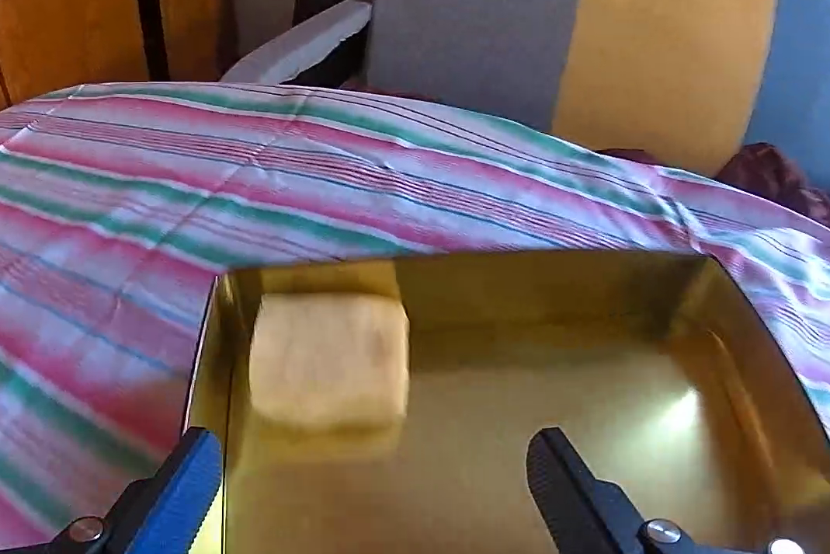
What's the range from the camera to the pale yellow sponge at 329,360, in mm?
188 millimetres

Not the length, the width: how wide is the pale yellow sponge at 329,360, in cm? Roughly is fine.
6 centimetres

